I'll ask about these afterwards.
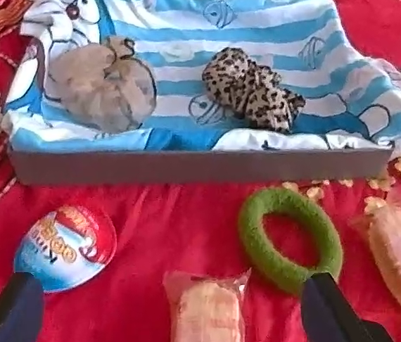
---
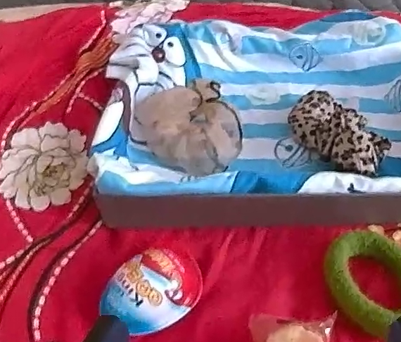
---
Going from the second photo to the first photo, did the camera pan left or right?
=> right
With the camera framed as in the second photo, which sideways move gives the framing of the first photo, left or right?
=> right
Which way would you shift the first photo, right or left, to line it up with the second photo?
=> right
